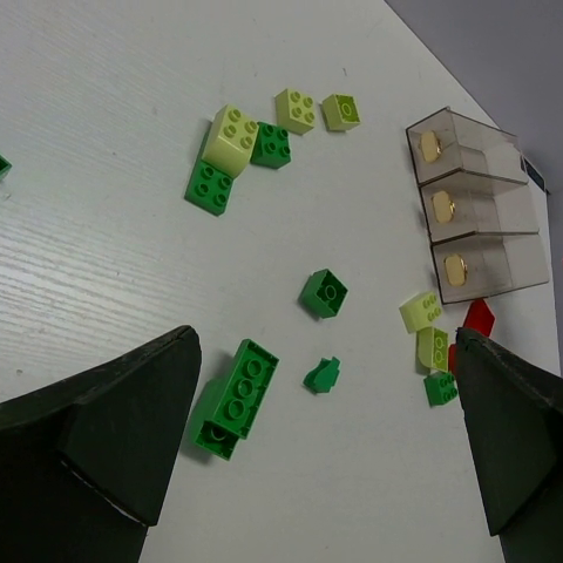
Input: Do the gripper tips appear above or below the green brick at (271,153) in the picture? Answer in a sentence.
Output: In the picture, the gripper tips are below the green brick at (271,153).
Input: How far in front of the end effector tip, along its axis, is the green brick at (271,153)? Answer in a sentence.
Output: Counting only the direction the gripper points, the green brick at (271,153) is ahead of the jaw tips by 262 millimeters.
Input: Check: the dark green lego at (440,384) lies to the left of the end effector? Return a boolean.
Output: false
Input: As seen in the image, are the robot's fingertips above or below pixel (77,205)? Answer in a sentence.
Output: In the image, the robot's fingertips are below pixel (77,205).
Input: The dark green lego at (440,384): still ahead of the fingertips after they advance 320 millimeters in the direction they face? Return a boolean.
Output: false
